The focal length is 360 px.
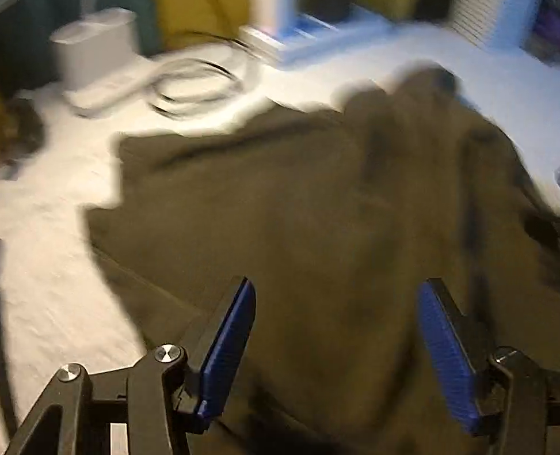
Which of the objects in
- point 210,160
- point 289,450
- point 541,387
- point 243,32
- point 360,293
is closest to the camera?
point 541,387

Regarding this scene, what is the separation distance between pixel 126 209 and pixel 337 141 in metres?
0.161

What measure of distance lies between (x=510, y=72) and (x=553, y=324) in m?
0.384

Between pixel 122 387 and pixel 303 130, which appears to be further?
pixel 303 130

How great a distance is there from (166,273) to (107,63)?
0.266 meters

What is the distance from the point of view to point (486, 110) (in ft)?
1.029

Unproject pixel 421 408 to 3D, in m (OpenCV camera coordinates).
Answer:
(0.064, 0.090, 0.145)

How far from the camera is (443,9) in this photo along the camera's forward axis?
1.429 ft

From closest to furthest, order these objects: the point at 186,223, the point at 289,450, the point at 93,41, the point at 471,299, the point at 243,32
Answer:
1. the point at 289,450
2. the point at 471,299
3. the point at 186,223
4. the point at 93,41
5. the point at 243,32

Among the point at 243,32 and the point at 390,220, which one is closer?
the point at 390,220

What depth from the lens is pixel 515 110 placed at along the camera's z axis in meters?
0.317

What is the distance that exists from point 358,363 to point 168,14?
0.404m

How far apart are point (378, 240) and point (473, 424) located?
0.152 m

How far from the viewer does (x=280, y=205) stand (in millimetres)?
221

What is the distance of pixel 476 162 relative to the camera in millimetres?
199

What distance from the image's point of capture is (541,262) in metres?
0.163

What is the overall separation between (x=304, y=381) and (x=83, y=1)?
1.318 ft

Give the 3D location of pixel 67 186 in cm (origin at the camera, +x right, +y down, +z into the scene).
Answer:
(-17.6, -2.9, 25.0)

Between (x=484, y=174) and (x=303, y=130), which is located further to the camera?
(x=303, y=130)

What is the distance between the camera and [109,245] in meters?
0.207

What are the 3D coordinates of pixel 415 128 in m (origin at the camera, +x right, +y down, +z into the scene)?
(0.096, -0.070, 0.232)

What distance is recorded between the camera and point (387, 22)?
40.5 cm

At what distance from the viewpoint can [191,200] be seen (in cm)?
21.9
